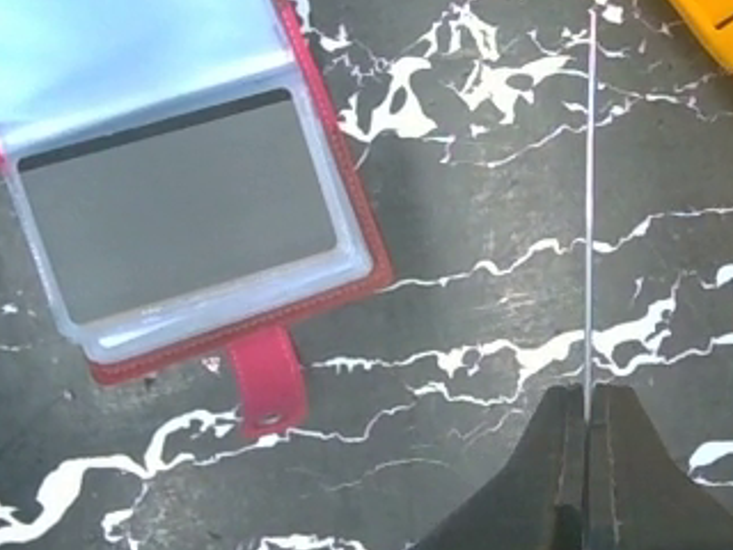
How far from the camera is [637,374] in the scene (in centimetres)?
36.2

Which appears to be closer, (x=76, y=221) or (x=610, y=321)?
(x=76, y=221)

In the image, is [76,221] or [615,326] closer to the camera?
[76,221]

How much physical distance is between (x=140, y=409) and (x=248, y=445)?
38 mm

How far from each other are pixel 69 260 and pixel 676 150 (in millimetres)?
206

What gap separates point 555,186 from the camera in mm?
354

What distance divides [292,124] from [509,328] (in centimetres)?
10.5

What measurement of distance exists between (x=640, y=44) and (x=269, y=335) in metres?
0.166

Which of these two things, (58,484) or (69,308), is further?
(58,484)

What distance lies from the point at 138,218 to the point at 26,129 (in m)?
0.042

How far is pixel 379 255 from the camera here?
35.1 cm

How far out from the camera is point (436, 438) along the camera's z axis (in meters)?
0.366

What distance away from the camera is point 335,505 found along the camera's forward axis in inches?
14.57

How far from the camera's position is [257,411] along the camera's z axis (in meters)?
0.354

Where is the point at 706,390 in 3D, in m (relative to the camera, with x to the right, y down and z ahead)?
(0.129, 0.044, 0.362)

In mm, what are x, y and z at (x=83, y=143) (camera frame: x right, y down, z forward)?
(-84, -41, 334)

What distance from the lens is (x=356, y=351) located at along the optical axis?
14.28 inches

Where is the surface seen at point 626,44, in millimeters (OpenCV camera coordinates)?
(93, -83, 346)

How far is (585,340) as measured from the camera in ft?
1.183

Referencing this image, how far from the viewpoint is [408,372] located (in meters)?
0.363
